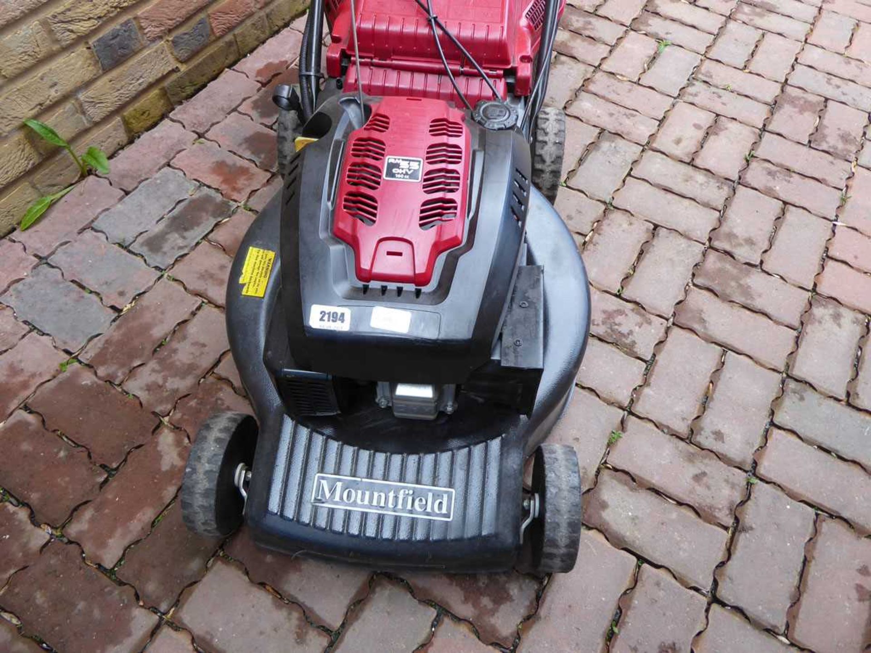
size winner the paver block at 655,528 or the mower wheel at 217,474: the paver block
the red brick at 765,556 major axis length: 18.3 centimeters
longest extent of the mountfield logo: 17.1 centimeters
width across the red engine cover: 14.4 centimeters
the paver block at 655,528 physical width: 8.4 centimeters
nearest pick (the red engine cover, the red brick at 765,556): the red engine cover
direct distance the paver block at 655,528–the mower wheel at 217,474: 60.5 centimeters
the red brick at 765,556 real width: 9.8 centimeters
